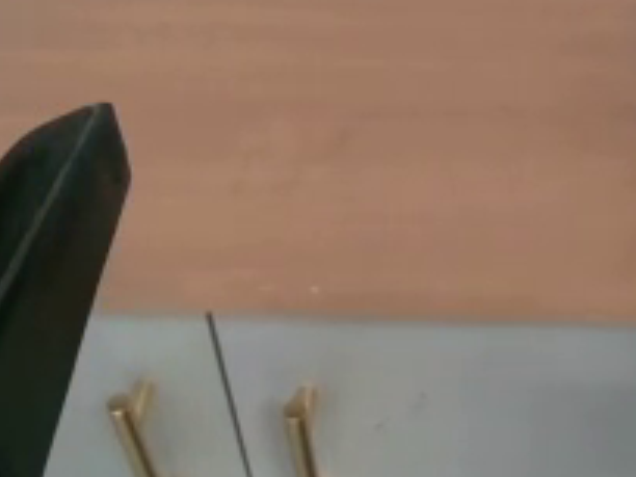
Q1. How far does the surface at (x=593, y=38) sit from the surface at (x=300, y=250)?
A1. I get 0.192 meters.

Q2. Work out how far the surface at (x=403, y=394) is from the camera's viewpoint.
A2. Roughly 0.438 meters from the viewpoint.

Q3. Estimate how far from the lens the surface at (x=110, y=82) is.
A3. Looks like 0.483 meters.

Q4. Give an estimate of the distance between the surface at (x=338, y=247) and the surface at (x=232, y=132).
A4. Somewhere around 0.086 meters.

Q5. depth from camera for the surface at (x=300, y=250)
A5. About 0.400 meters.

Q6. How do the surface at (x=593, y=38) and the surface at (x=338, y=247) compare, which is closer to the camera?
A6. The surface at (x=338, y=247) is nearer.

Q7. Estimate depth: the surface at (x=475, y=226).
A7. Its depth is about 0.402 meters.

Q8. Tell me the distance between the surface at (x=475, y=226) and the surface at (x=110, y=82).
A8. Somewhere around 0.192 meters.

